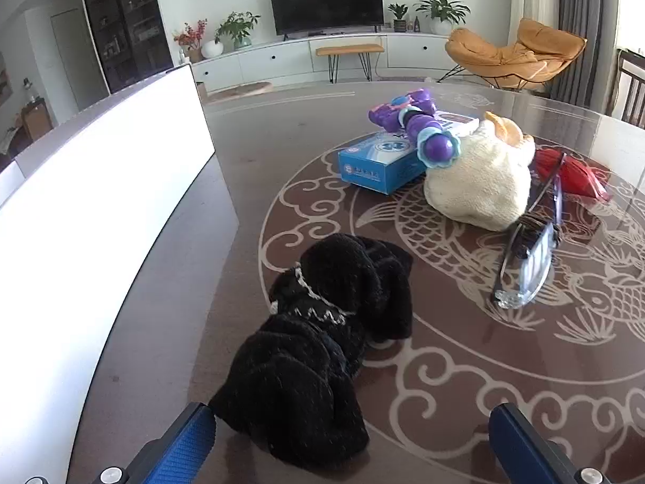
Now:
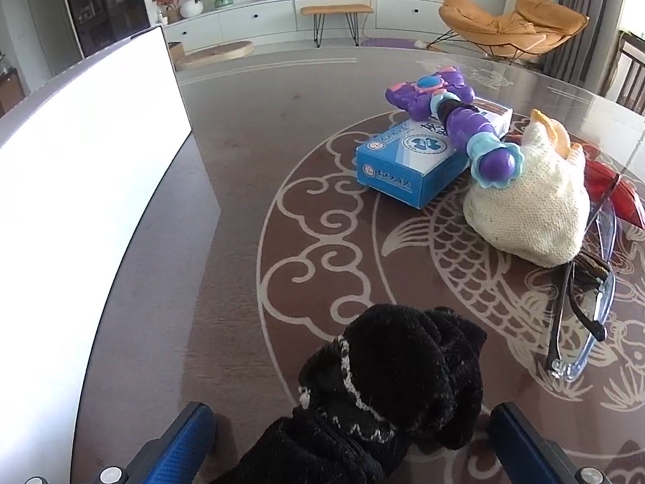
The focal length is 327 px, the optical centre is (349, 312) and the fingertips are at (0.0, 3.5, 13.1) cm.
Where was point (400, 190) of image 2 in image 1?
[371, 180]
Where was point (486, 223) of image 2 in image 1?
[438, 197]
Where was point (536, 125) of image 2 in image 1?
[484, 122]
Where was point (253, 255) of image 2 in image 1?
[258, 231]
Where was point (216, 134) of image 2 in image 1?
[235, 153]
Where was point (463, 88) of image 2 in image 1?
[425, 102]
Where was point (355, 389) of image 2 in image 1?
[307, 284]
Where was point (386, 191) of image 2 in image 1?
[362, 184]
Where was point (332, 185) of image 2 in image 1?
[323, 184]
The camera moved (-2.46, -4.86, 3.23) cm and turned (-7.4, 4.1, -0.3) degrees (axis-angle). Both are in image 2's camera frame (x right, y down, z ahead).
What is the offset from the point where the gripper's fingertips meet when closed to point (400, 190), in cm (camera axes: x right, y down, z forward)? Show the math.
Same point in image 1: (371, 180)
Lens distortion: small
Corrected for the turn = (371, 180) rotated by (7.4, -4.1, 0.3) degrees = (349, 128)
Shift in y = 128 − 190 = -62 px
Pixels from centre = 128 − 312 = -184 px
Depth = (focal length × move down − pixels from centre × move ahead) ÷ shift = (327 × (-4.86) − (-184) × 3.23) ÷ (-62) = (-1589.22 − (-594.32)) ÷ (-62) = -994.9 ÷ (-62) = 16.0 cm
Right of the camera ≈ 2.7 cm
Down from the camera ≈ -6.4 cm
From the fingertips = (right, down, depth) − fingertips = (2.7, -6.4, 16.0) − (0.0, 3.5, 13.1) = (2.7, -9.9, 2.9) cm
Between the fingers? no
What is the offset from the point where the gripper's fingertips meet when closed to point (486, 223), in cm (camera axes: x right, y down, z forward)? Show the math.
Same point in image 1: (438, 197)
Lens distortion: large, but it mostly cancels out here
Corrected for the turn = (438, 197) rotated by (7.4, -4.1, 0.3) degrees = (418, 150)
Shift in y = 150 − 223 = -73 px
Pixels from centre = 150 − 312 = -162 px
Depth = (focal length × move down − pixels from centre × move ahead) ÷ shift = (327 × (-4.86) − (-162) × 3.23) ÷ (-73) = (-1589.22 − (-523.26)) ÷ (-73) = -1065.96 ÷ (-73) = 14.6 cm
Right of the camera ≈ 6.8 cm
Down from the camera ≈ -4.4 cm
From the fingertips = (right, down, depth) − fingertips = (6.8, -4.4, 14.6) − (0.0, 3.5, 13.1) = (6.8, -7.9, 1.5) cm
Between the fingers? no
